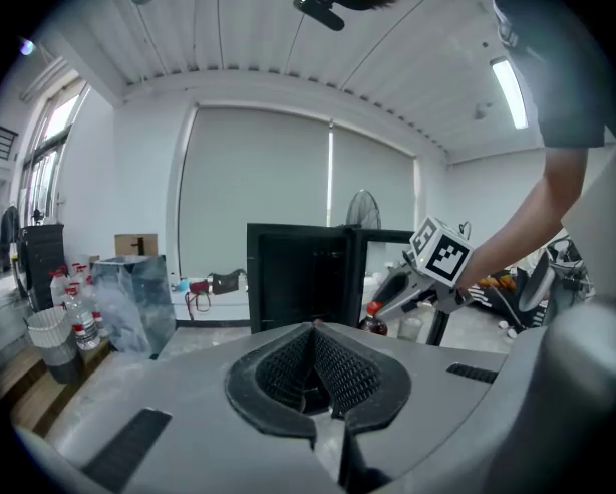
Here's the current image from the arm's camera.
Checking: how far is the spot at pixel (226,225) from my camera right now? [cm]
152.2 centimeters
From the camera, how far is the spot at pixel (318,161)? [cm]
174.2 centimeters
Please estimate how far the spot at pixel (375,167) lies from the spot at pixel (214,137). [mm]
2172 millimeters
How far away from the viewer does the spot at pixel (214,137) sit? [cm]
135.1 centimeters
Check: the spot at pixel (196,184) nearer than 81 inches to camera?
yes
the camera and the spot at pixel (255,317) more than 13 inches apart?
yes
